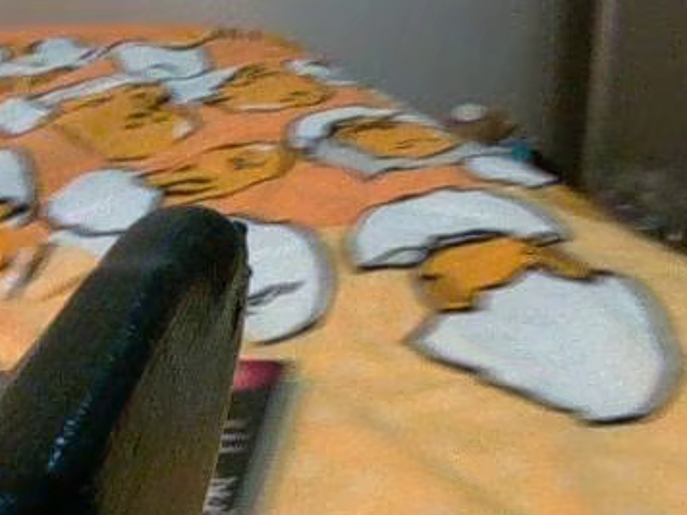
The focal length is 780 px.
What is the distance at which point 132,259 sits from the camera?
0.082 meters

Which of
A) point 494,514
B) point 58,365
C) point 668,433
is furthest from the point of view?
point 668,433

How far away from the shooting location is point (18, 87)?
0.877 meters

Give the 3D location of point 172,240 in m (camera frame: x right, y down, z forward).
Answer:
(-0.018, -0.002, 0.085)

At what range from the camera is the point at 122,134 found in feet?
2.362

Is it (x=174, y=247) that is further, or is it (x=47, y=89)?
(x=47, y=89)

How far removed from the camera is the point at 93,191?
23.23 inches

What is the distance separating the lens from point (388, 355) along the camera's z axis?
15.12 inches

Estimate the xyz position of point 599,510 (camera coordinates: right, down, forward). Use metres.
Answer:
(0.096, 0.094, 0.292)

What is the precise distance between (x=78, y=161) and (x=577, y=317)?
428mm

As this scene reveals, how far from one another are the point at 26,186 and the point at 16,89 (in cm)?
31.8

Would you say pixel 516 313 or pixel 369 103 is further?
pixel 369 103

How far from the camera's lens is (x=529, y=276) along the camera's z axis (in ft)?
1.451

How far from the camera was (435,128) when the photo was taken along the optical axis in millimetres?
729

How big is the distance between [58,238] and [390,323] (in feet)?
0.749

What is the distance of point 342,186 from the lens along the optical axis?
0.583 metres

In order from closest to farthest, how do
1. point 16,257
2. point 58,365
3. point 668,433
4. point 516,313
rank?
1. point 58,365
2. point 668,433
3. point 516,313
4. point 16,257

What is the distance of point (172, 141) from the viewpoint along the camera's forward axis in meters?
0.704

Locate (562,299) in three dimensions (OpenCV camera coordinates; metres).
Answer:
(0.119, 0.023, 0.420)

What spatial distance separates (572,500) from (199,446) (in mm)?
244

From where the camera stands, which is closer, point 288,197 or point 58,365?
point 58,365

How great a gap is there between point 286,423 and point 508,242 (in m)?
0.222

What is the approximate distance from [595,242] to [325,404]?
0.778 feet
